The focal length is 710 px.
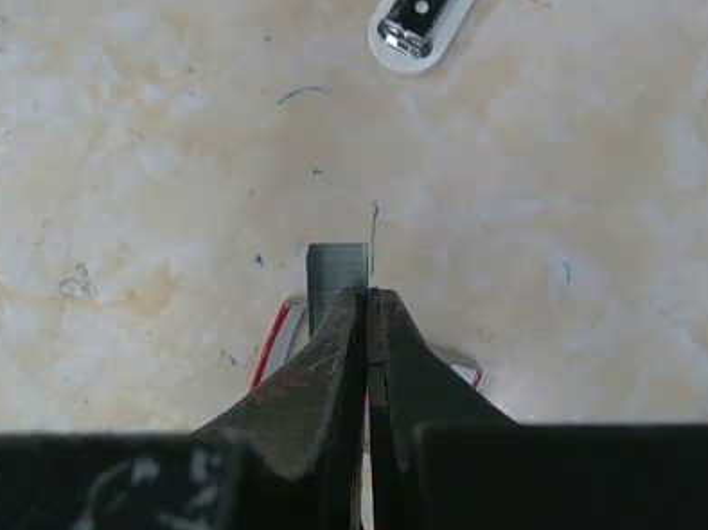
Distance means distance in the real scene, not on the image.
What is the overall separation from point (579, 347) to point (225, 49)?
6.19 inches

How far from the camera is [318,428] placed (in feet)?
0.258

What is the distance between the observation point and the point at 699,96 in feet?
0.763

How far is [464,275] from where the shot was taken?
237 mm

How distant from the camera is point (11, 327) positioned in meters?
0.243

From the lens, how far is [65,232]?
242 mm

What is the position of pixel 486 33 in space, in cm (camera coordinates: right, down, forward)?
(4.6, -8.0, 23.6)

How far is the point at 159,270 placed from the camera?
241 mm

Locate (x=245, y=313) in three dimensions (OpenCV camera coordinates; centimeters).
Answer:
(-3.6, 1.6, 24.0)

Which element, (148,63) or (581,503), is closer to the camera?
(581,503)

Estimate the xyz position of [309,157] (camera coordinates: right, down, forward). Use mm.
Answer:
(-15, -37, 239)

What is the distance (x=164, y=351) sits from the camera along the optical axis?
0.241m

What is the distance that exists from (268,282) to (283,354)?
24 mm

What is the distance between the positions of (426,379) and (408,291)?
14.3 centimetres

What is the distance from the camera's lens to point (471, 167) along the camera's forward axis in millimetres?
236

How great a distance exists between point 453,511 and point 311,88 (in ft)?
0.715

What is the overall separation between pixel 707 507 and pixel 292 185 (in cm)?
21.3

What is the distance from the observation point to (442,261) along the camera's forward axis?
237 mm

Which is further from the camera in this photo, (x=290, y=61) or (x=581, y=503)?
(x=290, y=61)

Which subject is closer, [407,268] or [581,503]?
[581,503]

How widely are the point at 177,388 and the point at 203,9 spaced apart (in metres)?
0.129
